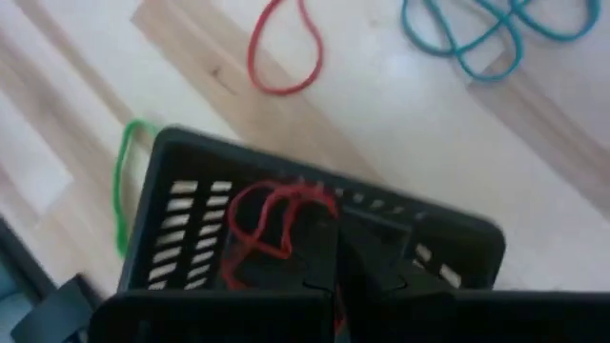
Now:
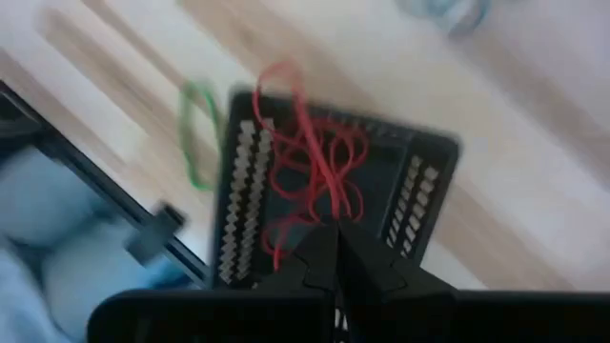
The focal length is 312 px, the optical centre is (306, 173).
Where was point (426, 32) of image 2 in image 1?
[441, 79]
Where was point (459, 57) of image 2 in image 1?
[484, 112]
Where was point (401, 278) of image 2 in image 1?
on the gripper
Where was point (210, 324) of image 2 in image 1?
on the gripper
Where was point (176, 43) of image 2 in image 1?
[128, 71]
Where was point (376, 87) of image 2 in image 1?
[375, 142]
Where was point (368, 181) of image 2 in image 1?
hidden
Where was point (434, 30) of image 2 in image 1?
[451, 76]
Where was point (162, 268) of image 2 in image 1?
out of view
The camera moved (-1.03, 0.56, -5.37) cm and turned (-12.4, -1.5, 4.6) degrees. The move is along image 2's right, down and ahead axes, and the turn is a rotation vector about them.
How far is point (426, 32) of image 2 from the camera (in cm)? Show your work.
In image 1: (441, 79)
Lens distortion: small
Without the rotation = (441, 79) rotated by (12.4, 1.5, -4.6) degrees = (453, -16)
Shift in y = -16 - 32 = -48 px
Pixels from centre = -16 - 173 = -189 px
Depth = (focal length · move down - pixels from centre · move ahead) / shift = (312 · 0.56 - (-189) · (-5.37)) / (-48) = (174.72 - 1014.93) / (-48) = -840.21 / (-48) = 17.5 cm
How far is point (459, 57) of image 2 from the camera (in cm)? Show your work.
In image 1: (484, 112)
Lens distortion: small
Without the rotation = (484, 112) rotated by (12.4, 1.5, -4.6) degrees = (500, 20)
Shift in x = 500 - 459 = 41 px
Pixels from centre = 500 - 306 = 194 px
Depth = (focal length · move right - pixels from centre · move ahead) / shift = (312 · (-1.03) - 194 · (-5.37)) / 41 = (-321.36 - (-1041.78)) / 41 = 720.42 / 41 = 17.6 cm
